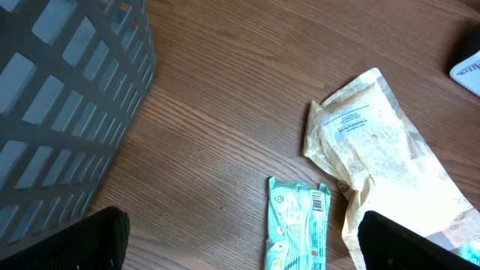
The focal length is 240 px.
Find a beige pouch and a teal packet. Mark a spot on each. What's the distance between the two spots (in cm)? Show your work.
Beige pouch: pixel (365, 145), depth ≈ 28.9 cm
Teal packet: pixel (298, 202), depth ≈ 29.4 cm
Difference in the image plane ≈ 10.5 cm
Depth difference = 29.4 - 28.9 = 0.5 cm
Distance = sqrt(difference in the image plane^2 + depth difference^2) = sqrt(10.5^2 + 0.5^2) = 10.5 cm
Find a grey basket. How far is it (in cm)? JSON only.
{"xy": [77, 55], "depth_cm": 14.0}
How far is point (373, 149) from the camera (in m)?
0.289
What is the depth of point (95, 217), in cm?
8.1
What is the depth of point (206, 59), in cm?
34.1
